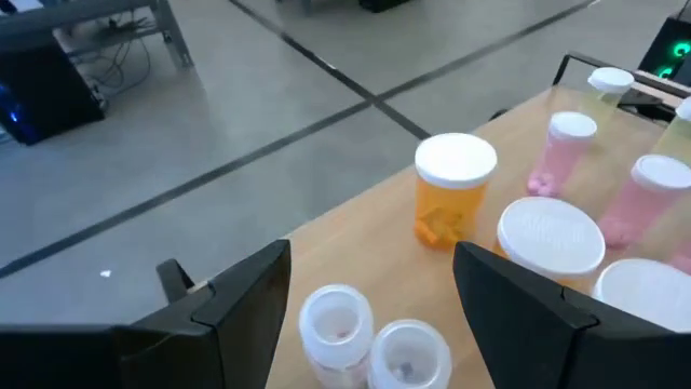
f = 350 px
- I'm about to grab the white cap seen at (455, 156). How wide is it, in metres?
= 0.044
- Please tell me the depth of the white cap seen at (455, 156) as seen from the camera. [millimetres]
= 199
